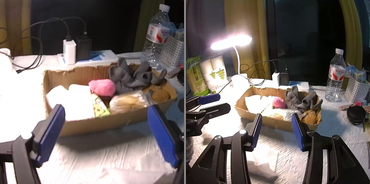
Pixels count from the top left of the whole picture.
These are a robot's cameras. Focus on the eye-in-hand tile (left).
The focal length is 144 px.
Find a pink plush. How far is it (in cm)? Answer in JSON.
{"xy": [102, 86], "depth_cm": 28.0}
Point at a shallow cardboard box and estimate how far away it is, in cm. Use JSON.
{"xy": [87, 125], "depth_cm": 21.8}
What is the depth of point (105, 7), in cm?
83.8
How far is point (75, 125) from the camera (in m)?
0.205
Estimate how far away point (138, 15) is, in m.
0.998
